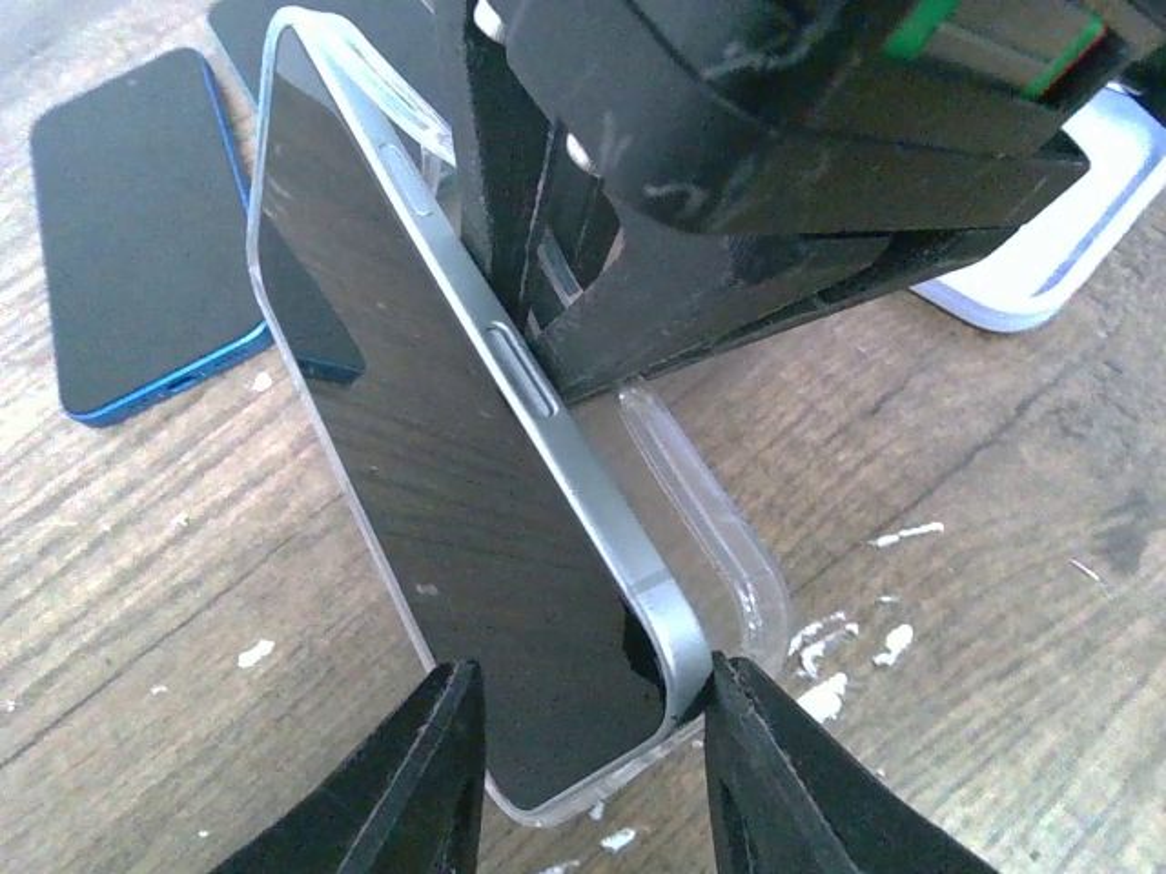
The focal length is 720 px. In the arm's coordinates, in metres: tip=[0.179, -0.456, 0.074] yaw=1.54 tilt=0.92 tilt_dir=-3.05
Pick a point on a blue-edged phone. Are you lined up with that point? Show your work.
Blue-edged phone: at (137, 239)
Spot straight below the gripper: (596, 704)
Offset right in the picture ≈ -0.158 m
Offset up in the picture ≈ 0.152 m
Picture right, in the arm's axes = (cos(yaw), sin(yaw)) = (cos(1.54), sin(1.54)) = (0.031, 1.000)
Picture up, in the arm's axes = (-sin(yaw), cos(yaw)) = (-1.000, 0.031)
Move = offset right × picture right + offset up × picture up = -0.158 × (0.031, 1.000) + 0.152 × (-1.000, 0.031) = (-0.157, -0.153) m
Goal = tip + move = (0.179, -0.456) + (-0.157, -0.153) = (0.022, -0.609) m
Length of the move = √((-0.157)² + (-0.153)²) = 0.219 m
Lined up (within 0.02 m)? 0.219 ≥ 0.02, so no
